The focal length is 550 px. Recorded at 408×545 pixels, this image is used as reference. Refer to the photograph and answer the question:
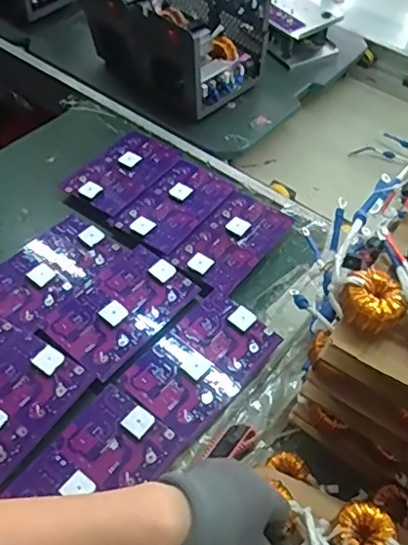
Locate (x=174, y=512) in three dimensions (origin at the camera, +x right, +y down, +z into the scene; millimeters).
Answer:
(-23, 184, 430)

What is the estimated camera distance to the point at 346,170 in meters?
1.143

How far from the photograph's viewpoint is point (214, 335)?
0.772 m

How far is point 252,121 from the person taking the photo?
1112 millimetres

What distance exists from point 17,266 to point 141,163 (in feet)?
0.966

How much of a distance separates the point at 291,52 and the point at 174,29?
1.242ft

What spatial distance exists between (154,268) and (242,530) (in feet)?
1.471

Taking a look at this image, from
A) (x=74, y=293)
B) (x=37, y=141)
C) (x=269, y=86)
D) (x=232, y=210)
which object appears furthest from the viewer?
(x=269, y=86)

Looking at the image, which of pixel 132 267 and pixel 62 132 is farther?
pixel 62 132

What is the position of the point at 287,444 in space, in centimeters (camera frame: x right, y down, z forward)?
(10.8, 22.1, 71.2)

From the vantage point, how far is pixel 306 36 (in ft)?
4.061

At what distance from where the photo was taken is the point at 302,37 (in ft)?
4.048

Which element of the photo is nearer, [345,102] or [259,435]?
[259,435]

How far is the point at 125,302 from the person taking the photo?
0.807 meters

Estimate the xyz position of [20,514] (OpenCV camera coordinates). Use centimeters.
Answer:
(-13.1, 17.3, 40.5)

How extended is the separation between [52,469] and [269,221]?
1.603 feet

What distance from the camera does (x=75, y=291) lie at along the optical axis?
0.812m

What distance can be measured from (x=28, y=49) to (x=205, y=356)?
2.970 feet

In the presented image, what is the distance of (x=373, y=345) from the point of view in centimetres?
53.0

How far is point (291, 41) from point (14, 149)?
65.3cm

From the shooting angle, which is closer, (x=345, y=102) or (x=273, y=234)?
(x=273, y=234)

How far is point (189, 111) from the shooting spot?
3.692 ft

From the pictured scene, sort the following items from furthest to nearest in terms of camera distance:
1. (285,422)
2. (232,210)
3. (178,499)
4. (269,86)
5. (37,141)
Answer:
(269,86)
(37,141)
(232,210)
(285,422)
(178,499)
